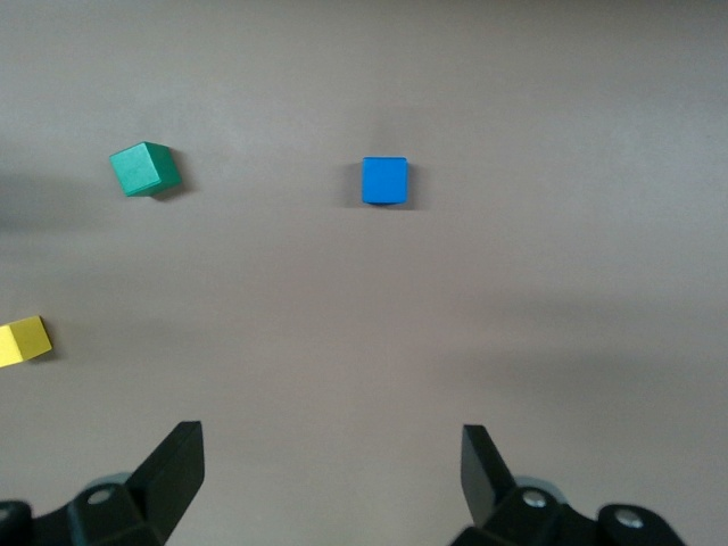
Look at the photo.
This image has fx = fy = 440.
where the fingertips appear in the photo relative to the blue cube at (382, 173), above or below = below
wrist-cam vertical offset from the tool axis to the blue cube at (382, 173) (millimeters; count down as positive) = -133
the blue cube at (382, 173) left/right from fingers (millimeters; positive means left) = -31
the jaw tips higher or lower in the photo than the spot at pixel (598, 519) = higher
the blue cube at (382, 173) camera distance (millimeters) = 481
